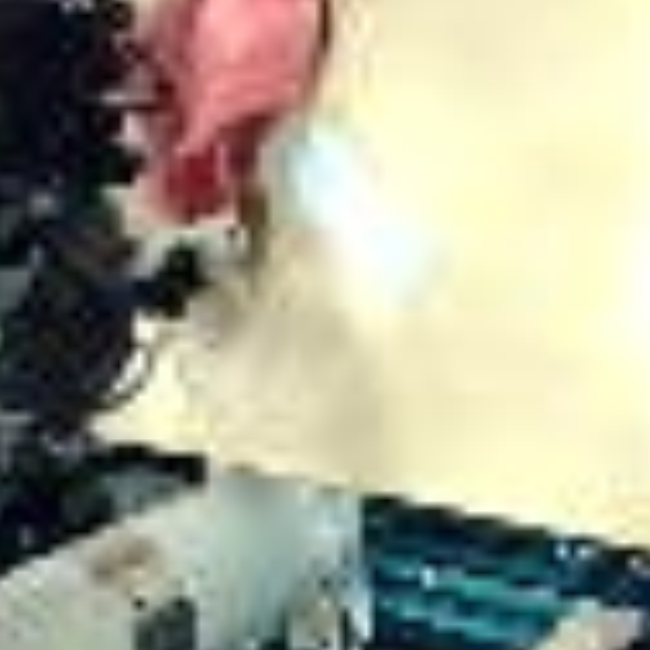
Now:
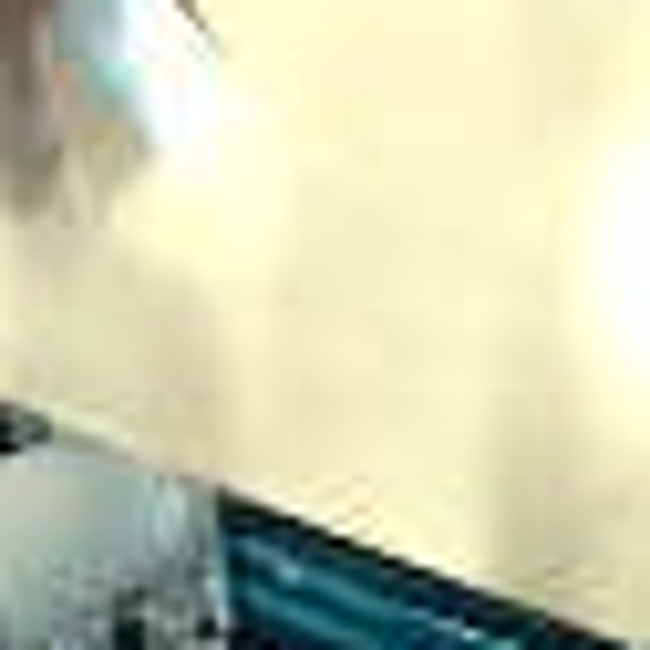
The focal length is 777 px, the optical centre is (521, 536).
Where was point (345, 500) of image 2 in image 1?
[498, 486]
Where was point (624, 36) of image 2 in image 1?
out of view
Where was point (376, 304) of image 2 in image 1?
[524, 329]
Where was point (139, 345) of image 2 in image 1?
[312, 384]
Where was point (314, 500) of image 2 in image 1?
[471, 490]
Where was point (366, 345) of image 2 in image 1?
[516, 361]
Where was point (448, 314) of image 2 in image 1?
[581, 330]
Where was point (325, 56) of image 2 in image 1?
[476, 152]
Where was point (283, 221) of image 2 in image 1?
[445, 274]
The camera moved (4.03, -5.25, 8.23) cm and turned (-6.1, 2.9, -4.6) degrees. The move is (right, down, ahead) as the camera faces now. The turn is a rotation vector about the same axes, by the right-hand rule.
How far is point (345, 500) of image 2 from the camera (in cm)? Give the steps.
In image 1: (498, 486)
Lens distortion: small
With the camera's turn undone = (498, 486) rotated by (6.1, -2.9, 4.6) degrees = (466, 399)
Disparity in x = 466 - 345 = 121 px
Pixels from centre = 466 - 521 = -55 px
Depth = (focal length * move right - pixels from centre * move ahead) / disparity = (777 * 4.03 - (-55) * 8.23) / 121 = (3131.31 - (-452.65)) / 121 = 3583.96 / 121 = 29.6 cm
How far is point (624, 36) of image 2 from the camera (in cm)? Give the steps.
In image 1: out of view, so can't triangulate
Depth ~ 17.4 cm
